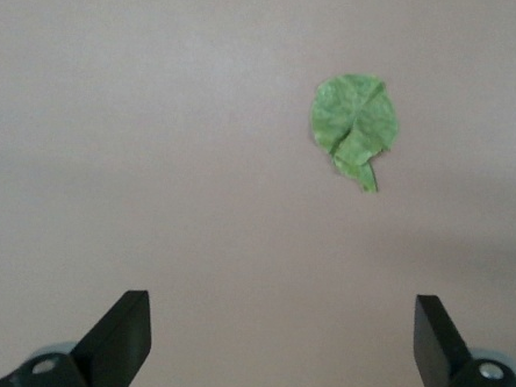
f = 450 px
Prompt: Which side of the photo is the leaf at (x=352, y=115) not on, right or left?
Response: left

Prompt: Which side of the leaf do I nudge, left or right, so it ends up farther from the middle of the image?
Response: left

